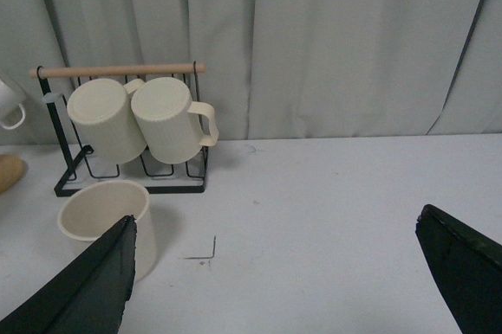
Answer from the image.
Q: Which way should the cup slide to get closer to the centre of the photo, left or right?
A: Right.
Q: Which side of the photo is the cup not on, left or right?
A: Right.
